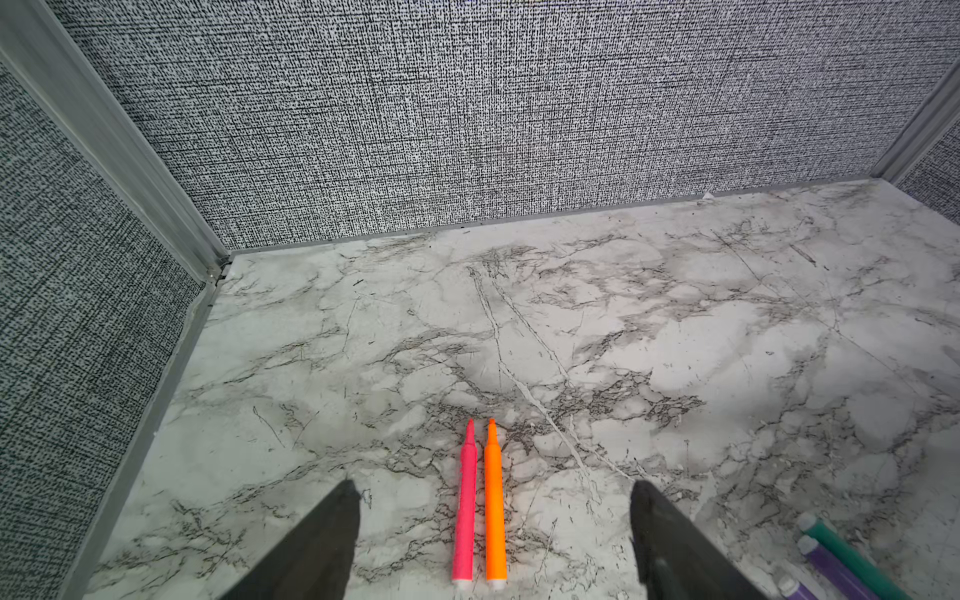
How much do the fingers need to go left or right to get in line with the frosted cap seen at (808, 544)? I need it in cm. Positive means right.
25.2
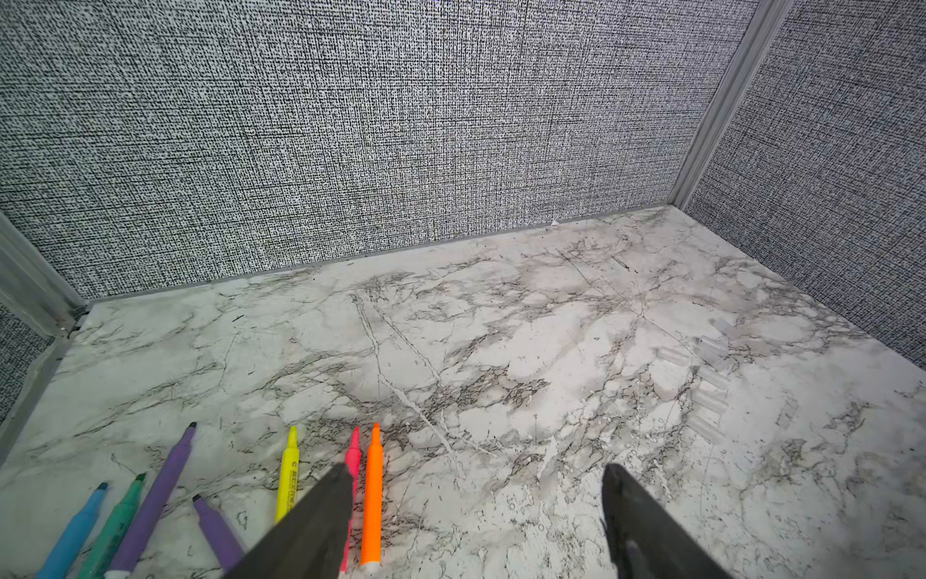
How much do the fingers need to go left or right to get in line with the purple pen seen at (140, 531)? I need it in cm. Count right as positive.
-27.8
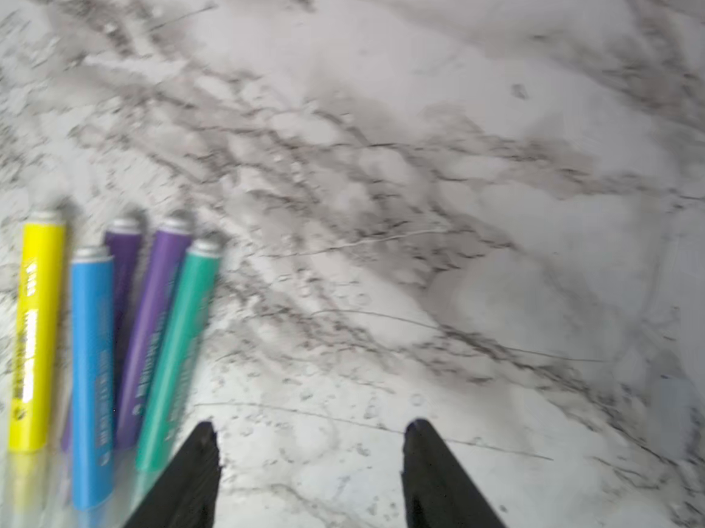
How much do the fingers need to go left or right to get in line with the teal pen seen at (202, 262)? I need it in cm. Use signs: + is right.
-5.3
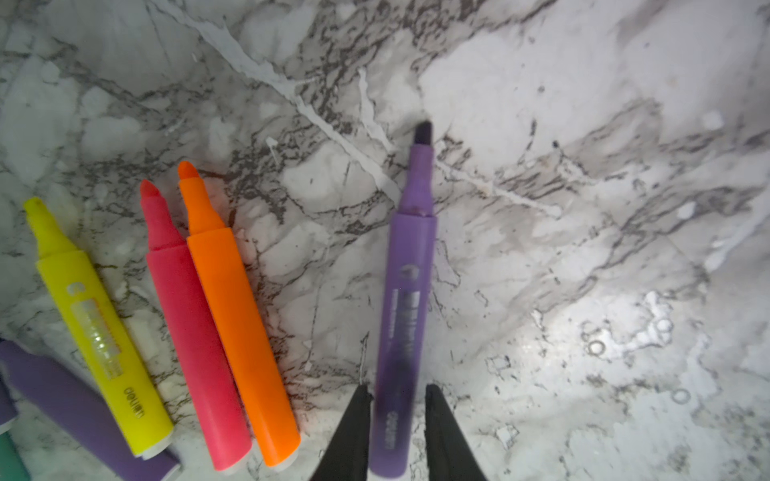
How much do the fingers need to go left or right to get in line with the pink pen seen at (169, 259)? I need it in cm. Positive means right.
-8.9
